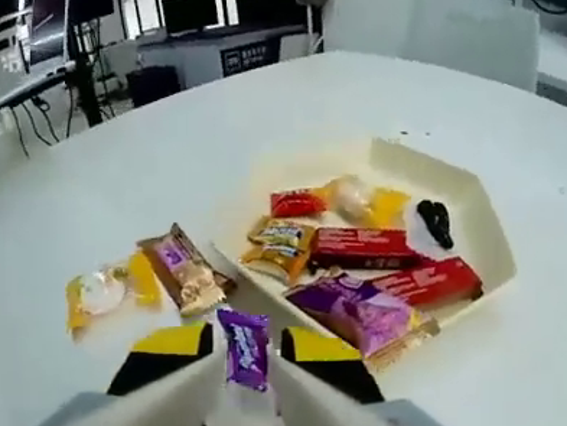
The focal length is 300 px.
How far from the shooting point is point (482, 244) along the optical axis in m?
0.184

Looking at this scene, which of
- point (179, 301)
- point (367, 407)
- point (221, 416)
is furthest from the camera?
point (179, 301)

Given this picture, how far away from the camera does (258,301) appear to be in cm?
18.4

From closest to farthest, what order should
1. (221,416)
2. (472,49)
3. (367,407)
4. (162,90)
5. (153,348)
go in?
(367,407) < (153,348) < (221,416) < (472,49) < (162,90)

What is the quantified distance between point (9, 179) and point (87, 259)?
0.319 m

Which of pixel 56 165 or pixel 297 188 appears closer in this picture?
pixel 297 188

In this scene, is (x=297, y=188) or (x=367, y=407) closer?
(x=367, y=407)

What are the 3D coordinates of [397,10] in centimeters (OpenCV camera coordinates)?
(93.0, -149.4, 182.7)

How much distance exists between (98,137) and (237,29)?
2179 millimetres

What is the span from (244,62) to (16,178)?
1.914 metres

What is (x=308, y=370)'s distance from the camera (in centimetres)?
8.2

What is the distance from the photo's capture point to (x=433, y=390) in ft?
0.422

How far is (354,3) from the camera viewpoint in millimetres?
1923

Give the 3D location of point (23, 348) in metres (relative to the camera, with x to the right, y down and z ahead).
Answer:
(-0.176, 0.102, 0.139)

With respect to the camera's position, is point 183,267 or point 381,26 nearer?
point 183,267

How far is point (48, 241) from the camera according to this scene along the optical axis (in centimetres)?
23.0

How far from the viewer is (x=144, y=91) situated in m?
2.152

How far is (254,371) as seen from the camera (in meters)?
0.105

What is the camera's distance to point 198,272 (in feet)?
0.612

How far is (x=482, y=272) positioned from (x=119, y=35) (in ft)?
18.239

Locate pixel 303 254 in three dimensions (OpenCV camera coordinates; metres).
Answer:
(0.013, 0.027, 0.196)

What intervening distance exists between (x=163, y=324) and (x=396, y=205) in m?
0.182

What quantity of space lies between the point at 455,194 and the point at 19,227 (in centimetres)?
44.4
